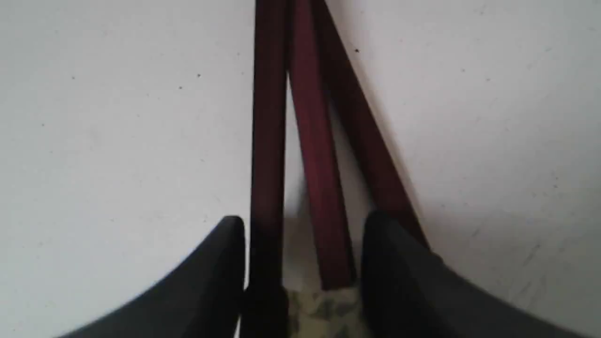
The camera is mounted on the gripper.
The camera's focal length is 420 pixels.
far object the spot at pixel (556, 303) vs the spot at pixel (395, 321)	the spot at pixel (556, 303)
range the spot at pixel (345, 39) to the spot at pixel (236, 162)	2.4 inches
camera depth of the spot at pixel (345, 39)	6.1 inches
